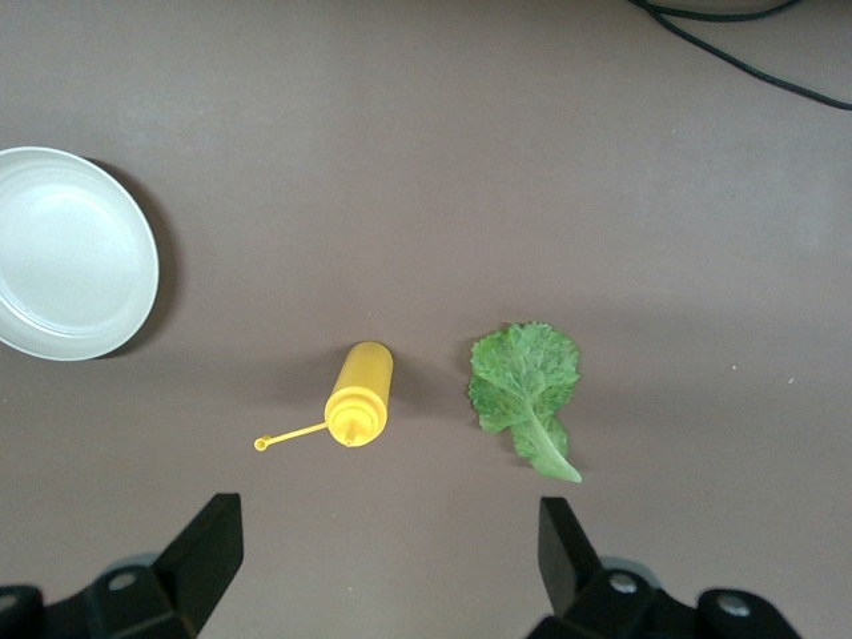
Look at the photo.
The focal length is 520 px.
Report the distance the lettuce leaf lies ahead of the fingertips along the gripper's heading. Answer in a sentence. Along where the gripper points, the separation between its tips and the lettuce leaf is 34.2 cm.
The lettuce leaf: left or right of the hand? Answer in a sentence. In the photo, the lettuce leaf is found to the right of the gripper.
If the hand keeps moving straight where it points, how far until the fingertips are level with the yellow squeeze bottle? Answer in a sentence. The axial distance from the jaws to the yellow squeeze bottle is 21.1 cm.
For the yellow squeeze bottle, what's the left/right correction for the gripper? Answer in a sentence. The side offset from the fingertips to the yellow squeeze bottle works out to 4.0 cm left.
